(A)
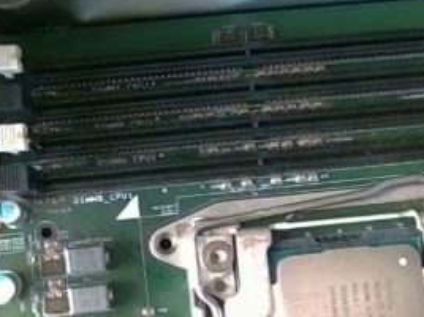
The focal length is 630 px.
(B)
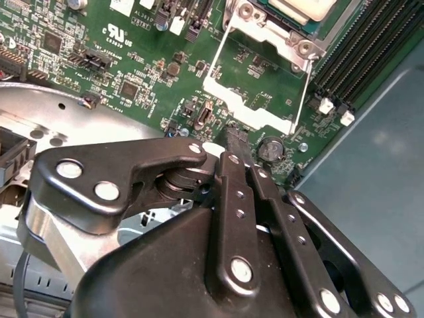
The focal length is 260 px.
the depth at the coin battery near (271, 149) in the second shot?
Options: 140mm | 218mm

218mm

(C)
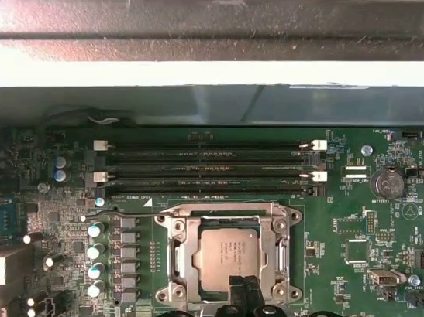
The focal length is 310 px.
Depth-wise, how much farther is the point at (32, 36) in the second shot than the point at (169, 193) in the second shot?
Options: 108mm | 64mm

64mm

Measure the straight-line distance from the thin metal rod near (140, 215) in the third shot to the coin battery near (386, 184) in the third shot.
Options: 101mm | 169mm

169mm

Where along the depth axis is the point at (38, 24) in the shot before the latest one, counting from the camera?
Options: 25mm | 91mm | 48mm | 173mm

173mm

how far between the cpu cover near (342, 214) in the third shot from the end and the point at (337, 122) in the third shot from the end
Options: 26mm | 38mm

26mm

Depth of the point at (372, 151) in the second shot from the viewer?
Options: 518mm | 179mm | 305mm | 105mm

179mm

